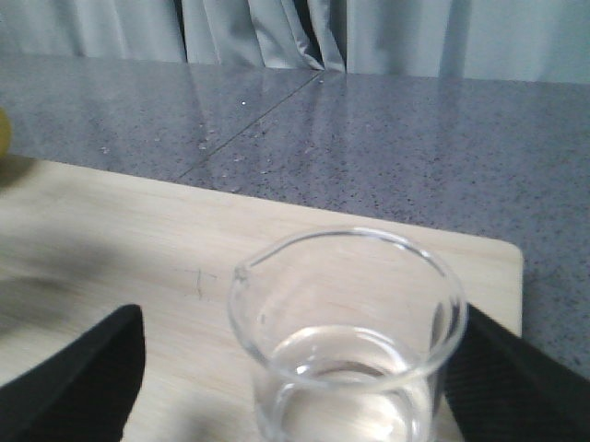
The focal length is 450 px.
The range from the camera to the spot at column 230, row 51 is 0.581 meters.
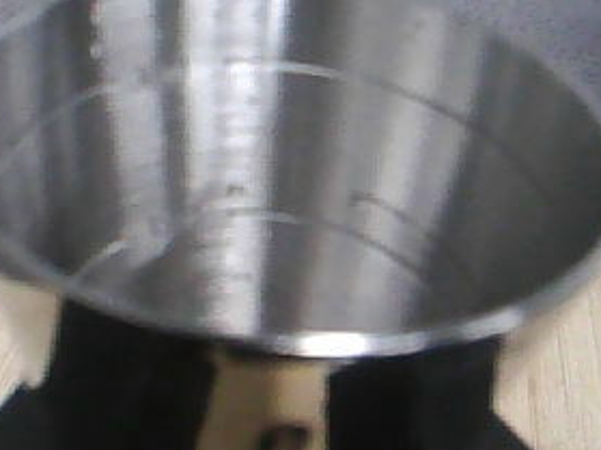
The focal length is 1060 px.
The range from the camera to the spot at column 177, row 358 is 0.058 meters.
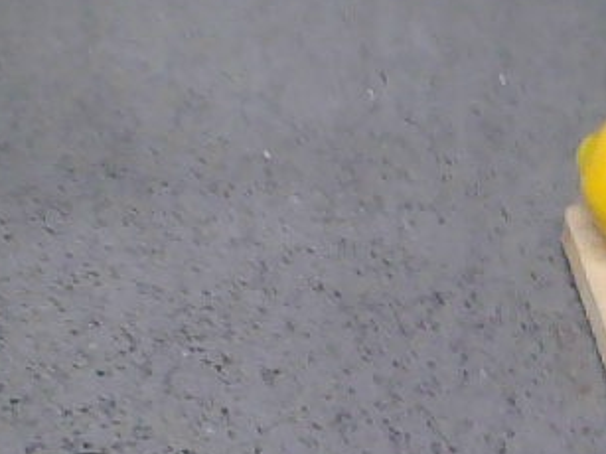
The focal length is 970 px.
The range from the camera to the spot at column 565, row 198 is 0.439 meters.
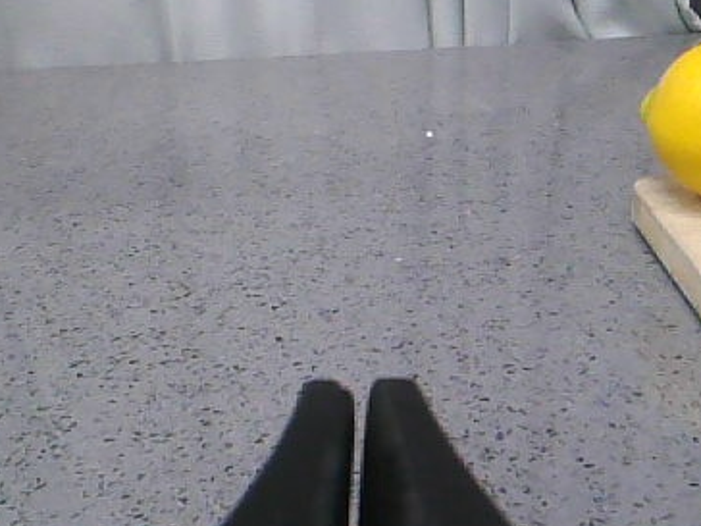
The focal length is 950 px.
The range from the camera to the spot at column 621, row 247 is 0.378 meters.
